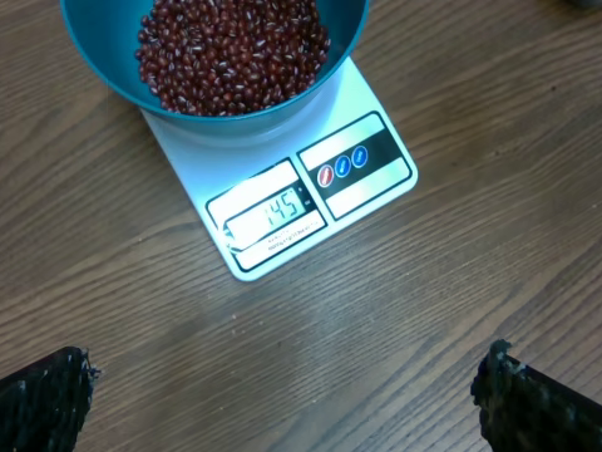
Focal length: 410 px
> Taking depth into account, what's the distance between the surface at 354,365 and the surface at 223,399?
A. 20.2 centimeters B. 9.4 centimeters C. 4.3 centimeters D. 2.0 centimeters
B.
> Checking: how far is the surface at 345,275 from my camera right now?
A. 17.5 centimeters B. 29.9 centimeters
B.
> How far apart, point to point, are the surface at 361,161 and the surface at 28,426?
A. 6.8 centimeters B. 25.5 centimeters C. 13.1 centimeters
B.
> How far apart are the surface at 63,305 and the surface at 264,221 in real space, point to point?
A. 15.5 centimeters B. 10.7 centimeters
A.
